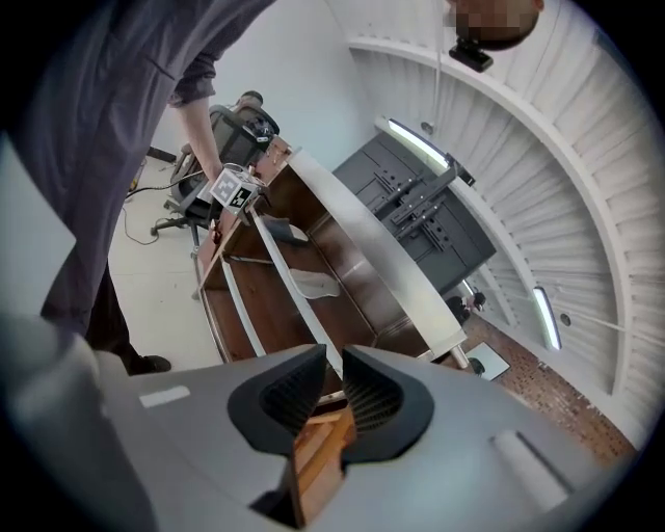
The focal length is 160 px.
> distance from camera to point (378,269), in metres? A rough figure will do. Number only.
0.32
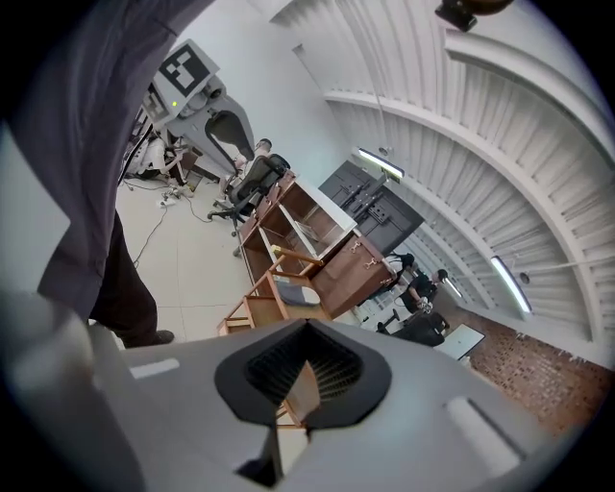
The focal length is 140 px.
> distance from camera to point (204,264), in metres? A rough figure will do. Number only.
1.08
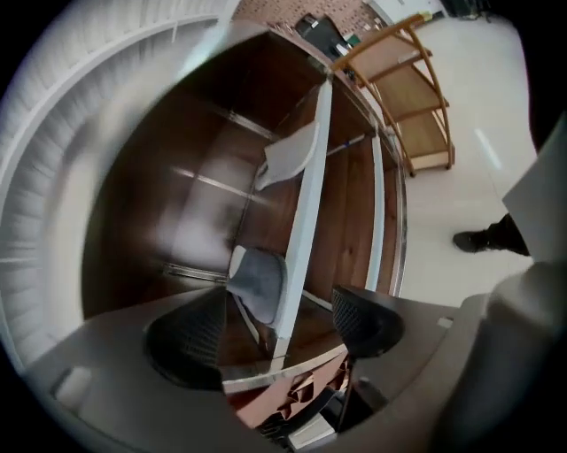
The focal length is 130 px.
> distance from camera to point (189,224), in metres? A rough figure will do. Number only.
0.42
